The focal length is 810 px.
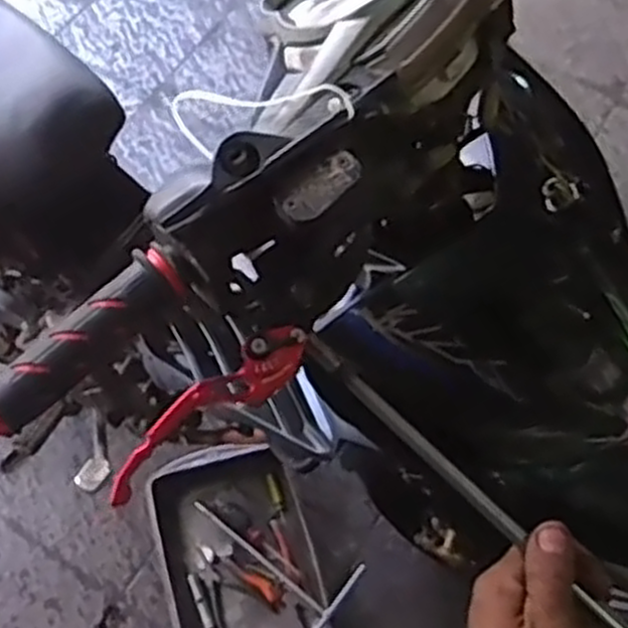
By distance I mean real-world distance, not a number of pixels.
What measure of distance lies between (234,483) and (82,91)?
751 millimetres

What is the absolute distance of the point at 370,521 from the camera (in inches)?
53.20

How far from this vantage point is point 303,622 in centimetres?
127.7

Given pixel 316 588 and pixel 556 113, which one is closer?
pixel 556 113

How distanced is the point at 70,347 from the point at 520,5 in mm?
1689

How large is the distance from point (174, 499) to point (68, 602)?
232 mm

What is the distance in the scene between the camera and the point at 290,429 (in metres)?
0.769

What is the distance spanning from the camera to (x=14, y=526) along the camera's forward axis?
1334 mm

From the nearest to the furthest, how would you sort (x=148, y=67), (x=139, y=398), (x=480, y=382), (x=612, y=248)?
(x=480, y=382)
(x=612, y=248)
(x=139, y=398)
(x=148, y=67)

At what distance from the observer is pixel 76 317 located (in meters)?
0.440

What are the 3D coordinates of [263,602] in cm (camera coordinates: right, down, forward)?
(-8.2, 46.3, 129.0)

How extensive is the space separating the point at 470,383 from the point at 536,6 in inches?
59.27

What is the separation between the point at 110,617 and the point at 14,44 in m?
0.883

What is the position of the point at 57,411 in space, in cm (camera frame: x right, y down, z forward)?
(-36.6, 13.9, 113.3)

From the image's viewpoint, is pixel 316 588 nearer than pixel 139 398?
No

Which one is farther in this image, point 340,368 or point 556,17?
point 556,17

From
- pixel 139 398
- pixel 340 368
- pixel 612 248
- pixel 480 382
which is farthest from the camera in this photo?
pixel 139 398

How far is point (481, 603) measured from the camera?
43.4cm

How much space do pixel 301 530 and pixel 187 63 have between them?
108.2 cm

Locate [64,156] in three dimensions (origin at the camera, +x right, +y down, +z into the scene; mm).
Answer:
(-268, -169, 855)

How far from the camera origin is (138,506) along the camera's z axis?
1338mm

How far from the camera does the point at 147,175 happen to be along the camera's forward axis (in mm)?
1677

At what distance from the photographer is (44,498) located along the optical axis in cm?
134.9
